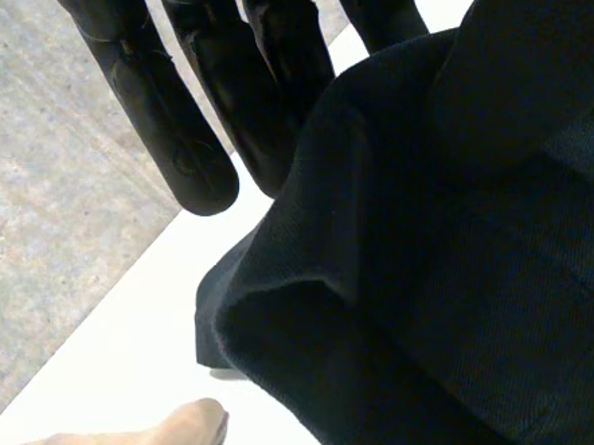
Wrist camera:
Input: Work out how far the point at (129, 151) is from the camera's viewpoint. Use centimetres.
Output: 68.9
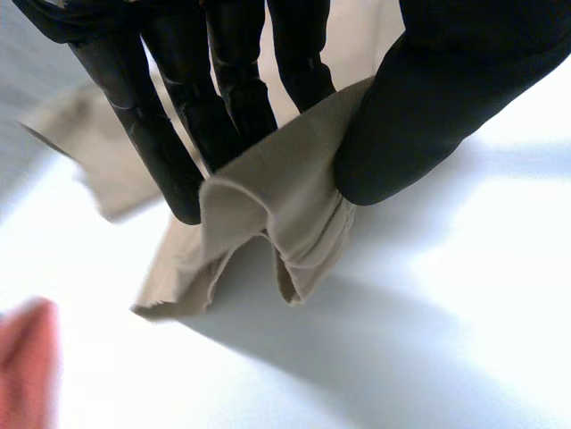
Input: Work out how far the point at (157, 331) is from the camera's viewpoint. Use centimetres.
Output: 27.4
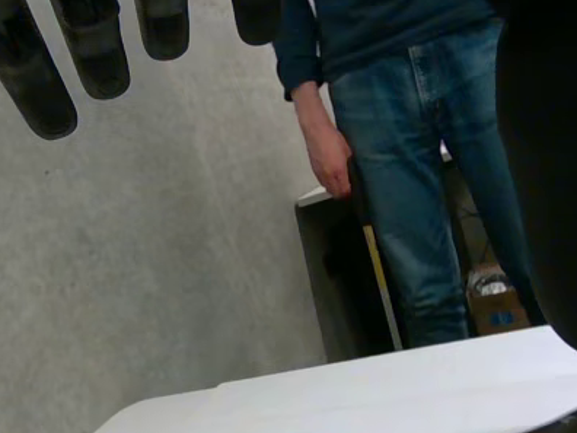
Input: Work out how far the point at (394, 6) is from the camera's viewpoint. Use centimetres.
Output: 107.7
